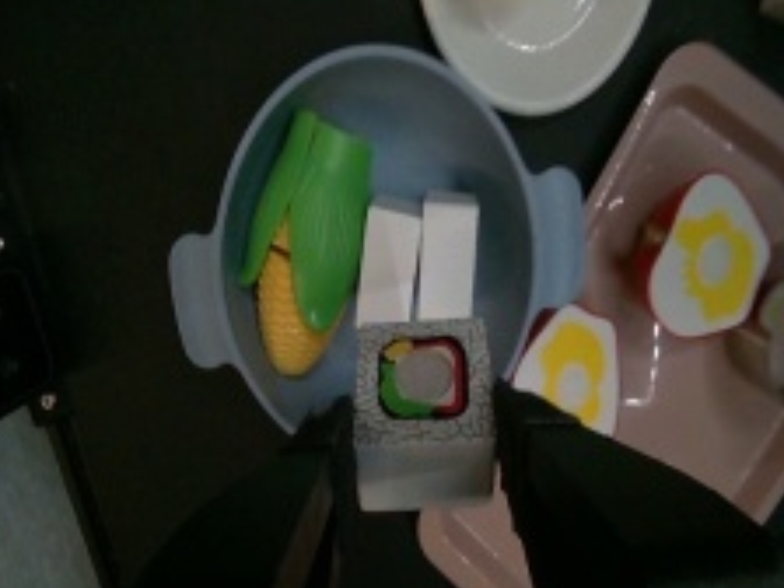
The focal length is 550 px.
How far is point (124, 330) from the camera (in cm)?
27.4
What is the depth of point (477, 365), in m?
0.15
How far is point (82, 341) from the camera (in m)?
0.28
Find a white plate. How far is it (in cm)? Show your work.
Location: (544, 36)
Edges: (425, 10), (645, 10)
Size in the image = 645 - 425 = 220 px
Actual size ≈ 9.3 cm
Distance = focal length · actual size / size in the image = 550 · 9.3 / 220 = 23.2 cm
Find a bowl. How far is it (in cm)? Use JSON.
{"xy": [428, 127], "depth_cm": 23.0}
